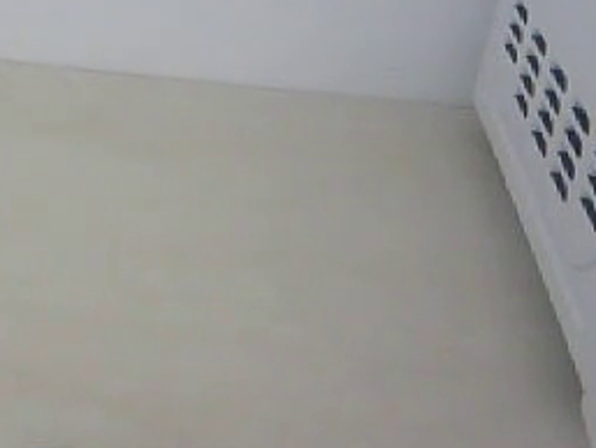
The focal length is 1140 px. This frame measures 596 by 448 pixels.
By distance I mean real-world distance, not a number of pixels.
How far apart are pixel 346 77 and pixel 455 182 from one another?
0.100 m

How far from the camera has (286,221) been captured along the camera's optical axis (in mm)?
537

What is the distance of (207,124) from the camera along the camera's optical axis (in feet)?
2.027

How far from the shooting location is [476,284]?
20.08 inches

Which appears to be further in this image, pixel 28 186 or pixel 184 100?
pixel 184 100

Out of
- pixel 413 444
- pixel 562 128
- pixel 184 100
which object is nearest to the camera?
pixel 413 444

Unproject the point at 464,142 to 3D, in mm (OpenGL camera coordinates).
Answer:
(87, 43, -635)

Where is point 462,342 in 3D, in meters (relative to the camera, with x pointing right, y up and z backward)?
(0.065, -0.047, -0.470)

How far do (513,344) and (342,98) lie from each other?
232mm

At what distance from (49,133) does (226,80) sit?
11.8 cm

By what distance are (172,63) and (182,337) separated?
24.8 centimetres

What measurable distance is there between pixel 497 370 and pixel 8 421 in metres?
0.190

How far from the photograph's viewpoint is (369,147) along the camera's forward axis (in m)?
0.616

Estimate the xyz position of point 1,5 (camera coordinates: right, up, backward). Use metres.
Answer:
(-0.167, 0.124, -0.635)

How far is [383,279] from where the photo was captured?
19.84 inches

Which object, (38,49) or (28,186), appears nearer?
(28,186)

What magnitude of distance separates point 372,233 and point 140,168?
12.0 cm

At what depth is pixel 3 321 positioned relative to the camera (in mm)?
439

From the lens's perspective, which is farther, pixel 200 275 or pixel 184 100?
pixel 184 100

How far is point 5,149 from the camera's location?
1.858 feet

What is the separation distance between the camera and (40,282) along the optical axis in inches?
18.36

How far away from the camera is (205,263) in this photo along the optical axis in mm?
496

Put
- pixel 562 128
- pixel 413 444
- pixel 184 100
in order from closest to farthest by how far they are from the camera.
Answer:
pixel 413 444
pixel 562 128
pixel 184 100
